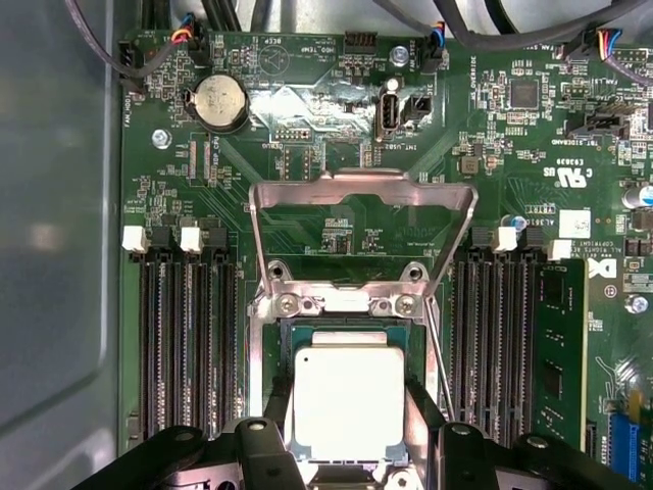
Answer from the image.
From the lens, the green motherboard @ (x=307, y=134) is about 16.2 cm away.
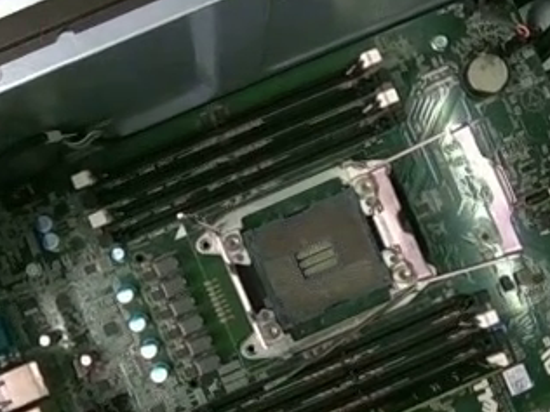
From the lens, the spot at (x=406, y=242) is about 33.0 cm away.
